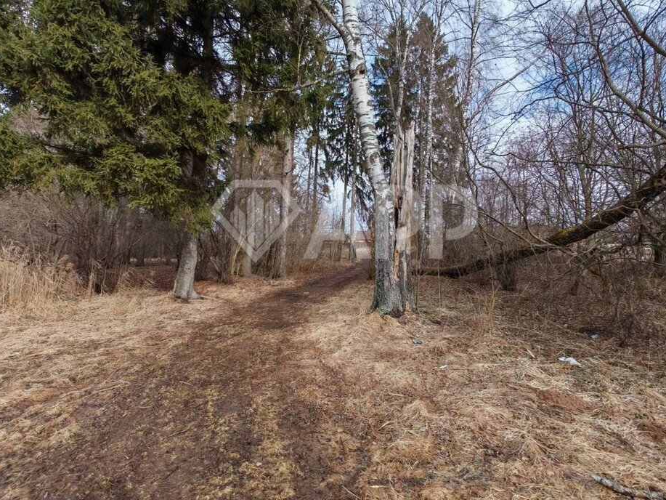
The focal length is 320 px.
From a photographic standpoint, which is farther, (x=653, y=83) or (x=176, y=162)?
(x=176, y=162)

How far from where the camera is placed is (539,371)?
3035 mm

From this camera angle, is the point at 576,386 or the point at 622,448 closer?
the point at 622,448

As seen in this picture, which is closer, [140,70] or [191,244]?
[140,70]

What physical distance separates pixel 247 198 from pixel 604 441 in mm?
9215

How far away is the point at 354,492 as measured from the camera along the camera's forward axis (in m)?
1.71

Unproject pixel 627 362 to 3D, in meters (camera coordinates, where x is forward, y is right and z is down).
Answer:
(3.20, 3.03, 1.15)

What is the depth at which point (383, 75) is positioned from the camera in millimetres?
13073

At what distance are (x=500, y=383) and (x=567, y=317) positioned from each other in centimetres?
290

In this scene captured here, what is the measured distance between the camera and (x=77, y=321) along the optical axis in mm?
4922

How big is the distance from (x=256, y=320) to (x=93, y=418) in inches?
122

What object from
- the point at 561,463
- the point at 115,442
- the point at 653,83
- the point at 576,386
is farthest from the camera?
the point at 653,83

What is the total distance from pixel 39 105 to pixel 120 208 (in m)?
2.62

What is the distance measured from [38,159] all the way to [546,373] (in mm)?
7356

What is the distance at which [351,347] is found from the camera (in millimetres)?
3961

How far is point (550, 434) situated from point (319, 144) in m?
14.0

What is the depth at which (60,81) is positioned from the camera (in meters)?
5.05

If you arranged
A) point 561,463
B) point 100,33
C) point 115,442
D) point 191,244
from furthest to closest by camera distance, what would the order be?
point 191,244 → point 100,33 → point 115,442 → point 561,463

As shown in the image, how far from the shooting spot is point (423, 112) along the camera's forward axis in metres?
12.0

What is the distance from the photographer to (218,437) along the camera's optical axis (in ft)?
7.31

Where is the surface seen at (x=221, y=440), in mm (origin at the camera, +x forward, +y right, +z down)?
(2195, -743, 1276)

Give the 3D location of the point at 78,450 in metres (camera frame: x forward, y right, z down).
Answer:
(2.09, -1.60, 1.26)

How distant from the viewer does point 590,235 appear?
14.0 feet
